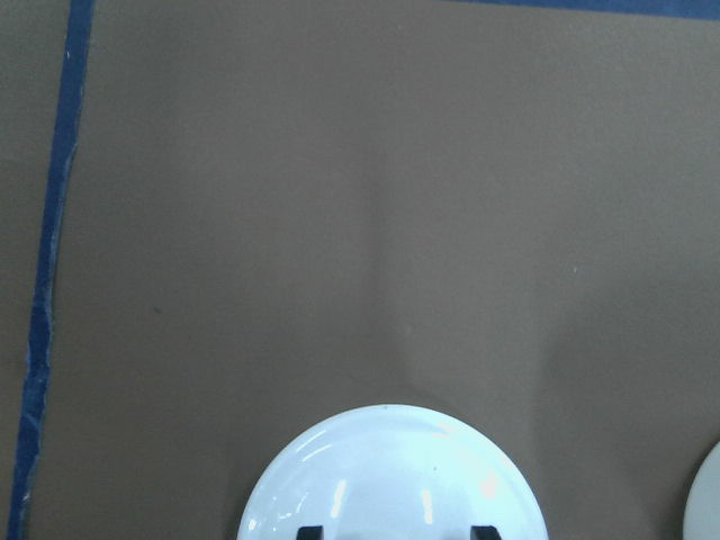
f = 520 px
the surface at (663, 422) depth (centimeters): 19.4
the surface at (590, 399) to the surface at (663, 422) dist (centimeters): 2.8
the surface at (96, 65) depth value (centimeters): 20.7
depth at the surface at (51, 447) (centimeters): 19.8
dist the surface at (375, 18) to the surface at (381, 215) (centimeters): 7.8
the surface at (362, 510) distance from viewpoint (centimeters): 18.6
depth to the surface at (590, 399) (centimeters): 19.4
